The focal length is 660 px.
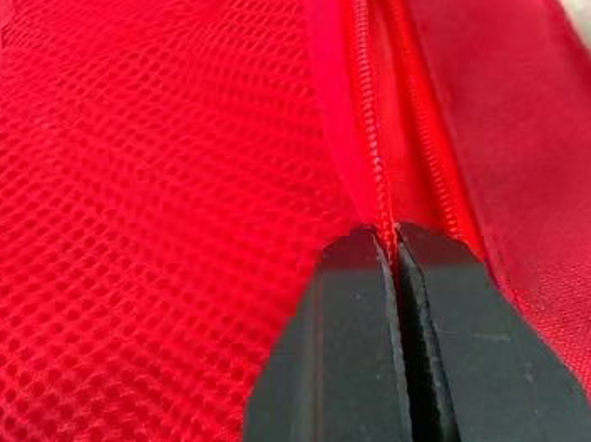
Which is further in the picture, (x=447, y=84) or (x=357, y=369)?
(x=447, y=84)

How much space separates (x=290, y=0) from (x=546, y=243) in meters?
0.072

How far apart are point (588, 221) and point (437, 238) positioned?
0.135 feet

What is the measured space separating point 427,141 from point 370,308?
0.057 meters

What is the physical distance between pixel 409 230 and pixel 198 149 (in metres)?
0.054

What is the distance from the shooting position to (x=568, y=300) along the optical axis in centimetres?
10.9

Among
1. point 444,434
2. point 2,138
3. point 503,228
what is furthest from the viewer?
point 2,138

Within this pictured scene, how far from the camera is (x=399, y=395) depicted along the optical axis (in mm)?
61

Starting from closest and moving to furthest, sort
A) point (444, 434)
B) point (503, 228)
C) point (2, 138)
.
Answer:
point (444, 434) < point (503, 228) < point (2, 138)

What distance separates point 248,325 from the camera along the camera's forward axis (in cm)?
11.1

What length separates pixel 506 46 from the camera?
132 mm

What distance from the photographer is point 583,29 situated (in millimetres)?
134

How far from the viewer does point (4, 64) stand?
0.167 meters

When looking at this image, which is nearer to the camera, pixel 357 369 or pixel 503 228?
pixel 357 369

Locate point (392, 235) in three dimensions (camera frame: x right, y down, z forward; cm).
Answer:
(1.4, 0.2, 9.6)

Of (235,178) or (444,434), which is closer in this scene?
(444,434)

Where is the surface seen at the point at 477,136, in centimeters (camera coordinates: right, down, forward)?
(3.5, -1.6, 12.3)

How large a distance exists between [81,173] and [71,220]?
0.011m

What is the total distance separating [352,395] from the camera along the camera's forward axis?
61 mm

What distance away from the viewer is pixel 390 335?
0.067 metres

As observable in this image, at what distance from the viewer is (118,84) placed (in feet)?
0.486

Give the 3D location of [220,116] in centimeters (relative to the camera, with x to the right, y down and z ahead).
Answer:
(-1.5, -2.1, 13.3)

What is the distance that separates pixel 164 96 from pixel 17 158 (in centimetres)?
3.6
